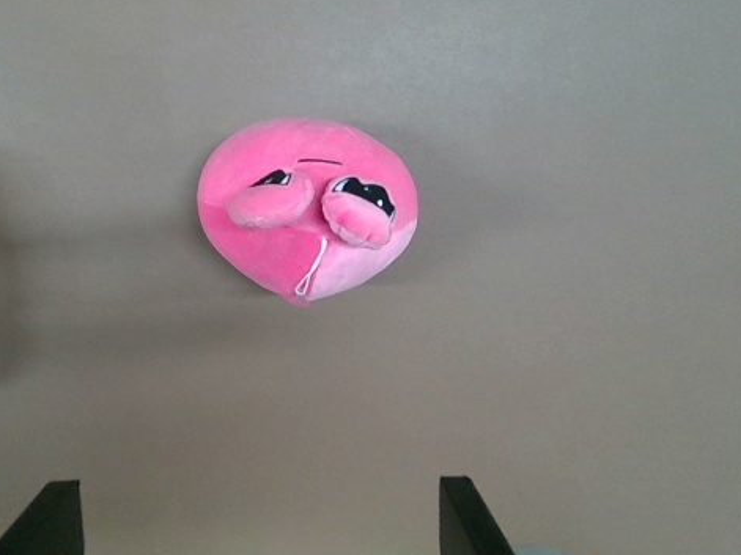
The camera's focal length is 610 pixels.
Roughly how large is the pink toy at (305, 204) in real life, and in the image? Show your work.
Real size: about 17.3 cm
Endpoints: (218, 146), (391, 261)
Size in the image = sqrt((391 - 218)^2 + (261 - 146)^2) = 208 px
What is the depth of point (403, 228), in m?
0.50
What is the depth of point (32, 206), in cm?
60.7
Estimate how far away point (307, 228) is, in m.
0.45
